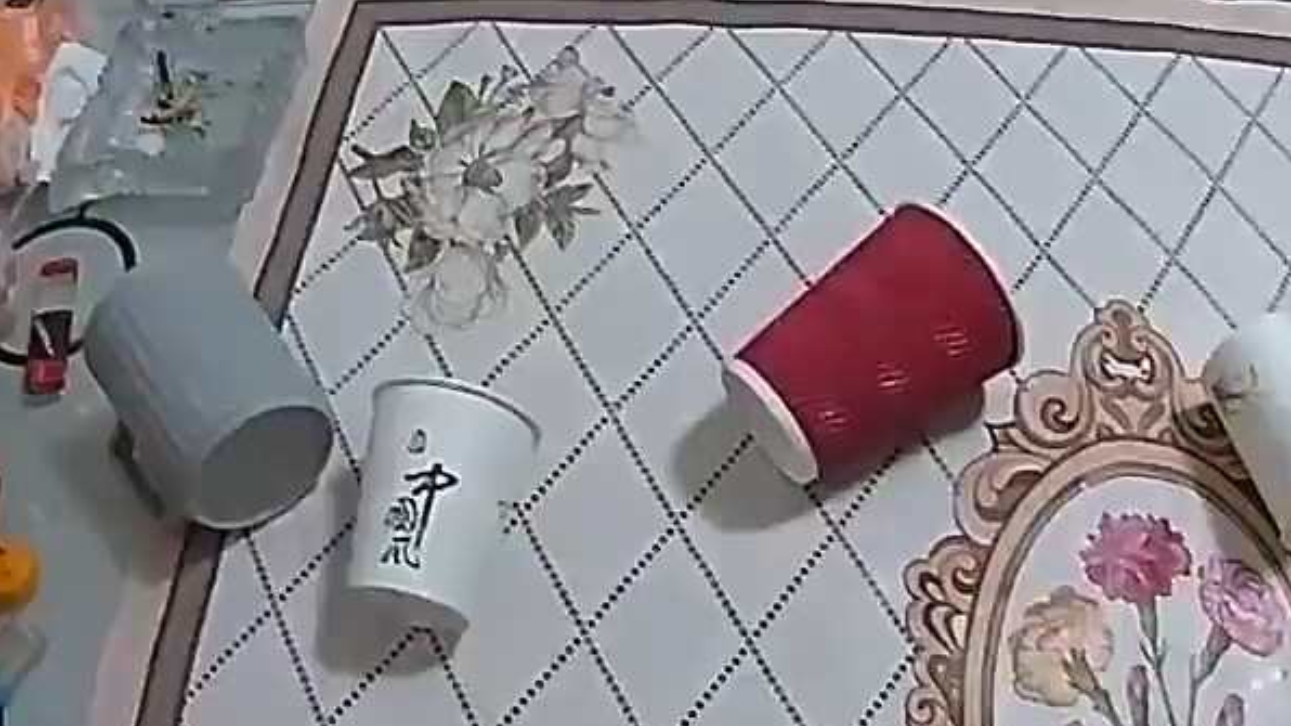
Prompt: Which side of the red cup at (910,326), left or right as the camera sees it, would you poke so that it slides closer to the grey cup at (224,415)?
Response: right

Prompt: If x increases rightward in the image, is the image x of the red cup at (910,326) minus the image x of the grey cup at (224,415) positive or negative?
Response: positive

